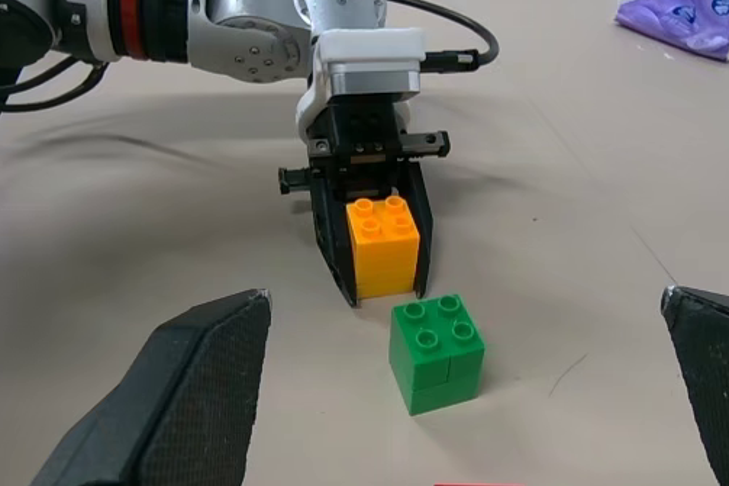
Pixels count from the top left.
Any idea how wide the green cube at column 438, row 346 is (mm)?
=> Roughly 39 mm
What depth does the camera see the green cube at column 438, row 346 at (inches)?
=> Roughly 8.8 in
